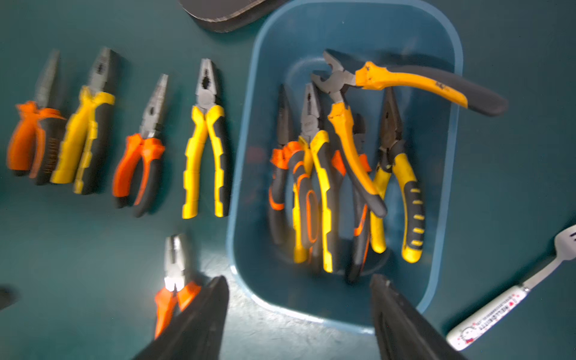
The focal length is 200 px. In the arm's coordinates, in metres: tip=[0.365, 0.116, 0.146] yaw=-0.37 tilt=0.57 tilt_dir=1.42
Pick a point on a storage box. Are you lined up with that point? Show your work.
Storage box: at (246, 131)
Going straight down, the gripper lands at: (313, 245)
Gap right in the picture ≈ -0.055 m
Gap up in the picture ≈ 0.093 m
Picture right, in the arm's axes = (cos(yaw), sin(yaw)) = (cos(-0.37), sin(-0.37)) = (0.932, -0.362)
Picture up, in the arm's axes = (-sin(yaw), cos(yaw)) = (0.362, 0.932)
Move = gap right * picture right + gap up * picture up = -0.055 * (0.932, -0.362) + 0.093 * (0.362, 0.932) = (-0.018, 0.107) m
Goal = tip + move = (0.365, 0.116) + (-0.018, 0.107) = (0.347, 0.223) m
Distance to move = sqrt((-0.018)^2 + 0.107^2) = 0.109 m
Lined up (within 0.02 m)? 0.109 >= 0.02, so no
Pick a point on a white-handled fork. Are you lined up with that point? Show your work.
White-handled fork: at (511, 299)
Going straight down, the gripper lands at: (313, 245)
Gap right in the picture ≈ 0.184 m
Gap up in the picture ≈ -0.048 m
Picture right, in the arm's axes = (cos(yaw), sin(yaw)) = (cos(-0.37), sin(-0.37)) = (0.932, -0.362)
Picture up, in the arm's axes = (-sin(yaw), cos(yaw)) = (0.362, 0.932)
Move = gap right * picture right + gap up * picture up = 0.184 * (0.932, -0.362) + (-0.048) * (0.362, 0.932) = (0.154, -0.111) m
Goal = tip + move = (0.365, 0.116) + (0.154, -0.111) = (0.519, 0.005) m
Distance to move = sqrt(0.154^2 + (-0.111)^2) = 0.190 m
Lined up (within 0.02 m)? 0.190 >= 0.02, so no
